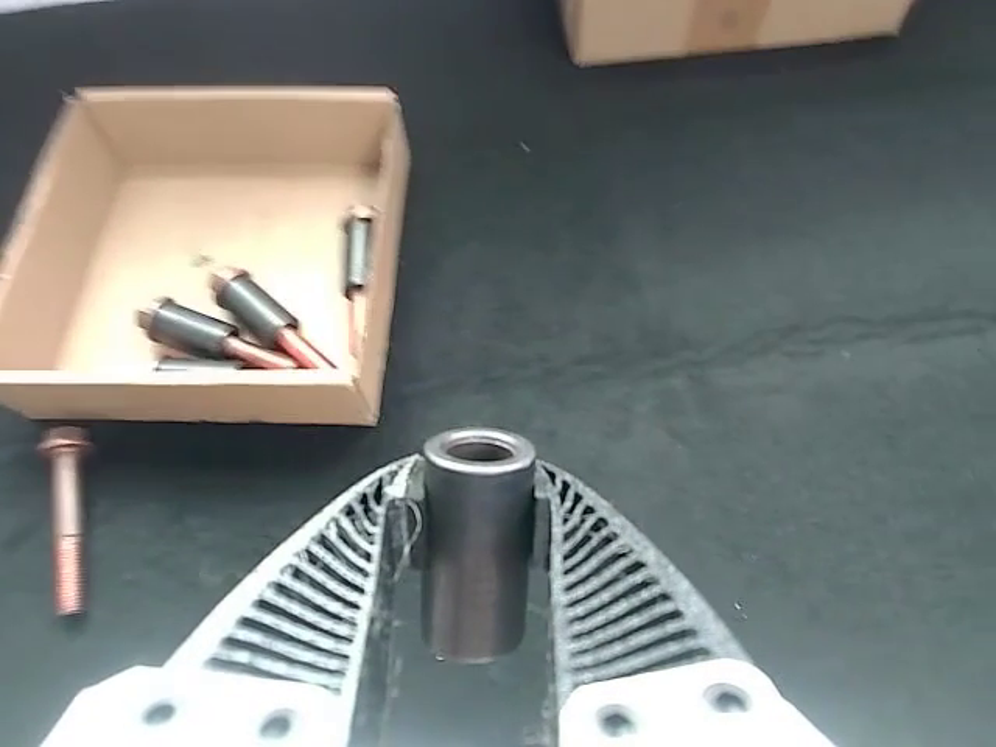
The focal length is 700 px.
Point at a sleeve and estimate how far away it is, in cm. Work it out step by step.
Position in the image: (478, 553)
Endpoints: (476, 662), (480, 428)
Apparent size = sqrt((480 - 476)**2 + (662 - 428)**2) = 234 px
Physical size ~ 4.2 cm
Distance = focal length * physical size / apparent size = 700 * 4.2 / 234 = 12.6 cm
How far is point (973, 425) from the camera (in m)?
0.285
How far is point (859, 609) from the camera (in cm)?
25.6
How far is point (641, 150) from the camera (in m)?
0.372
